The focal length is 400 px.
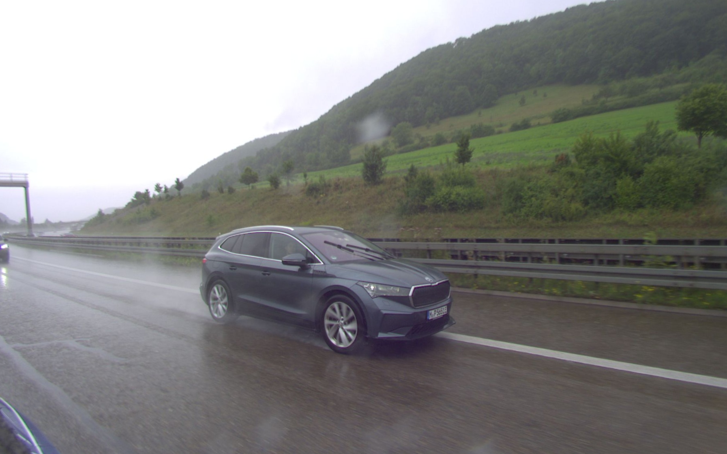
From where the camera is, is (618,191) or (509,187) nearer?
(618,191)

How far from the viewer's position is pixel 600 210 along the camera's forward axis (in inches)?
1162

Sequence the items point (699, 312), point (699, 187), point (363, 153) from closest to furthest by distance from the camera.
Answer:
point (699, 312), point (699, 187), point (363, 153)

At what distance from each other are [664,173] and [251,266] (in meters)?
31.0

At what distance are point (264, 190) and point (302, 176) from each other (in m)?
9.70

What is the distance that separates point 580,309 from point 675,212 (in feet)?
78.4

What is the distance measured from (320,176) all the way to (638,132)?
3896 centimetres

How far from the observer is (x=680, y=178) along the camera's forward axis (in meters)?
26.9

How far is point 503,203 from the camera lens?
113 feet

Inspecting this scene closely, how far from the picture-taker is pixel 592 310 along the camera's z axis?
8326 millimetres

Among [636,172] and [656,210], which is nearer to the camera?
[656,210]

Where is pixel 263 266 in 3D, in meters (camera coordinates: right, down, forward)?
(-1.53, 0.59, 6.10)

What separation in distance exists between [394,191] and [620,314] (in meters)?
41.9

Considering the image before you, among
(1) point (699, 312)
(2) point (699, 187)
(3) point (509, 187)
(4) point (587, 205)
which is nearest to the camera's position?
(1) point (699, 312)

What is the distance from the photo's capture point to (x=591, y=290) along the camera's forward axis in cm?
854

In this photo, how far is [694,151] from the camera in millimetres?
29312

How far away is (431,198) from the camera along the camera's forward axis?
39879mm

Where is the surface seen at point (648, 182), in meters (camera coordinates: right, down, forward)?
(19.29, -2.93, 28.24)

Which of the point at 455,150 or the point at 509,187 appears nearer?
the point at 509,187

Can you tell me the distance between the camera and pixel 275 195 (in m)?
69.1

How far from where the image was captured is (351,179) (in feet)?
197

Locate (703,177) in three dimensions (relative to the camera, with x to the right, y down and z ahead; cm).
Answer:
(2171, -308, 2681)

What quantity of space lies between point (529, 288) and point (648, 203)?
24.6 meters
